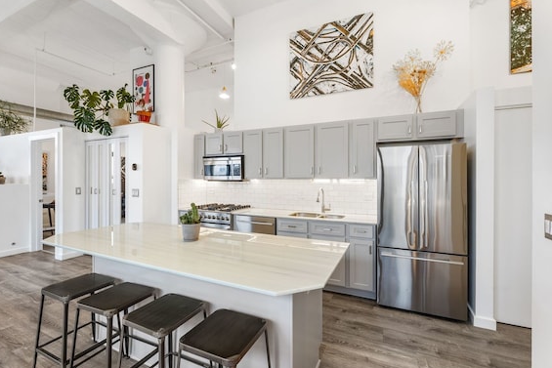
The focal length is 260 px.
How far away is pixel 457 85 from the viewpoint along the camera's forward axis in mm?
3217

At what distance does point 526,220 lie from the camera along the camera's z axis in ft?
8.04

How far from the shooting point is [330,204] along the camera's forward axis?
3939 mm

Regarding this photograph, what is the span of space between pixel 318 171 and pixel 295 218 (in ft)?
2.46

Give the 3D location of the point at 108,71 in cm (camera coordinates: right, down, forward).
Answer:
(-416, -281, 664)

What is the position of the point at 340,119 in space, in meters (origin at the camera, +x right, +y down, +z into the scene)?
(0.98, -0.98, 3.87)

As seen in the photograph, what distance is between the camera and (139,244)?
2.13 meters

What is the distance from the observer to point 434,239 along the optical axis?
2669 mm

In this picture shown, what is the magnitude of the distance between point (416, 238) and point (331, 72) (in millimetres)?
2688

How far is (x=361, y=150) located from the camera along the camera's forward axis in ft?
11.2

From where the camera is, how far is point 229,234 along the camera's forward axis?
249cm

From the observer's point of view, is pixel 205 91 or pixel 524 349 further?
pixel 205 91

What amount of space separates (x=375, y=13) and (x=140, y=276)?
4348 millimetres

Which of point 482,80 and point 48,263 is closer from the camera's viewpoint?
point 482,80

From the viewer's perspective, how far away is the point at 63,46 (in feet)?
17.9

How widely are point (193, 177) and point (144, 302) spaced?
2.98 m

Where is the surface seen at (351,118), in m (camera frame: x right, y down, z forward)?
(1.12, -0.97, 3.79)

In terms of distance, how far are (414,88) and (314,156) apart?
1.58m

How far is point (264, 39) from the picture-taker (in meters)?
4.50

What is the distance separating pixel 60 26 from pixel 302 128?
191 inches

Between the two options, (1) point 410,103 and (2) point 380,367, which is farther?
(1) point 410,103

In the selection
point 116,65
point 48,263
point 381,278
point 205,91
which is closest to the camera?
point 381,278

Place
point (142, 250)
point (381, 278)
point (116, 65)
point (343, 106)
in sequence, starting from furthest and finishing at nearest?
1. point (116, 65)
2. point (343, 106)
3. point (381, 278)
4. point (142, 250)
